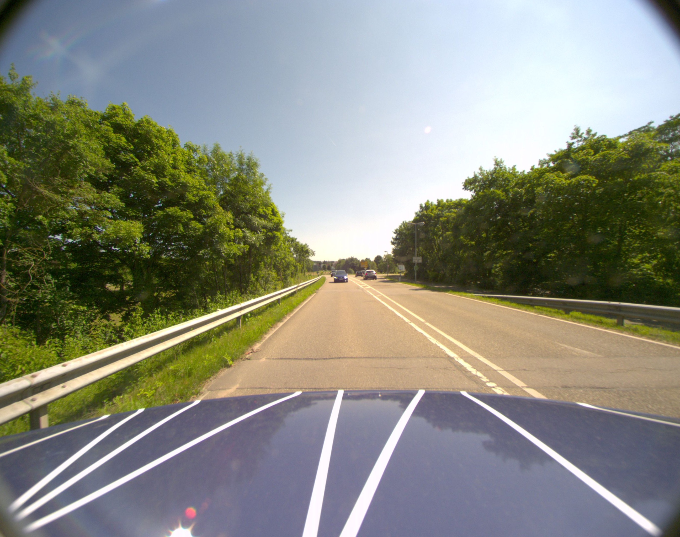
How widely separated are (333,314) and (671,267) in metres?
13.7

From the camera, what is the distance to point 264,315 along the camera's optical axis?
8.53 metres

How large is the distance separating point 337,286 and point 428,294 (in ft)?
39.1

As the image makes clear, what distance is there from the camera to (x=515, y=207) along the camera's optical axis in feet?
53.3

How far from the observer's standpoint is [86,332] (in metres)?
8.66

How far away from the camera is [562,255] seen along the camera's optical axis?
1434 cm

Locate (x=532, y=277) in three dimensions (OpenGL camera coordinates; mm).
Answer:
(12958, -452, -16176)

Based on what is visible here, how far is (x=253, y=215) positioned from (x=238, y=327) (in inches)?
452

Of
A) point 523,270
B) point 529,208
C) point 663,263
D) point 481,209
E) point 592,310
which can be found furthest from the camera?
point 481,209

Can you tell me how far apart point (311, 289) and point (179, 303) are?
8.91m

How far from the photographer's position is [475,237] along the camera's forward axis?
22.3 metres

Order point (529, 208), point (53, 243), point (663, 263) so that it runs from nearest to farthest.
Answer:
point (53, 243), point (663, 263), point (529, 208)

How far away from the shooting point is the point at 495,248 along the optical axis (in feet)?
64.4

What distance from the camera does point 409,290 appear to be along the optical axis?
16.1 meters

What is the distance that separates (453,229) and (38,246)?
24912 millimetres

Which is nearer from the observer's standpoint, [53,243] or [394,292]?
[53,243]

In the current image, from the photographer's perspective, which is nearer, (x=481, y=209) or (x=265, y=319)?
(x=265, y=319)

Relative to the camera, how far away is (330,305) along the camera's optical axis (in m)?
11.5

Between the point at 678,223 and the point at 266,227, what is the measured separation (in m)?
17.5

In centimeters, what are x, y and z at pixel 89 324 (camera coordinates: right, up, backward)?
(-923, -195, -875)

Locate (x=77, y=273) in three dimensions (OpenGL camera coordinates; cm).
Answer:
(-1272, -14, -1151)

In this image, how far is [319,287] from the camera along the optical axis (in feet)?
71.6

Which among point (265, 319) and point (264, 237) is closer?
point (265, 319)
